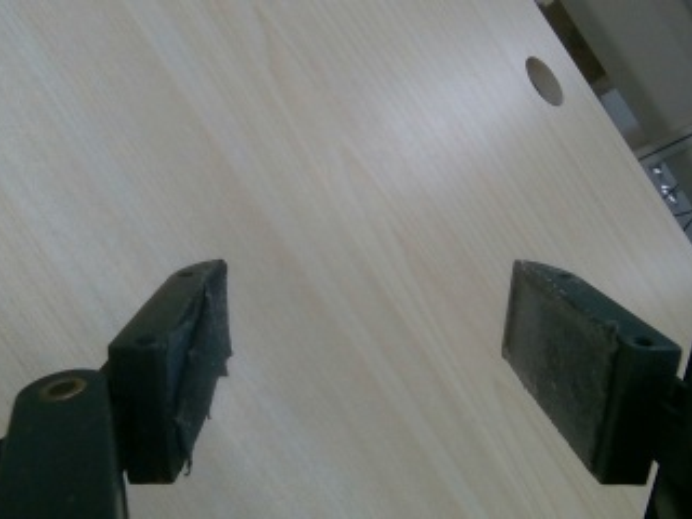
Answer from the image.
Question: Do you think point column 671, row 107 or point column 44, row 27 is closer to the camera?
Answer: point column 44, row 27

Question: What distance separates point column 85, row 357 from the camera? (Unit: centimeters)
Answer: 14.9

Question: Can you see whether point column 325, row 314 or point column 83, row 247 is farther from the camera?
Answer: point column 325, row 314

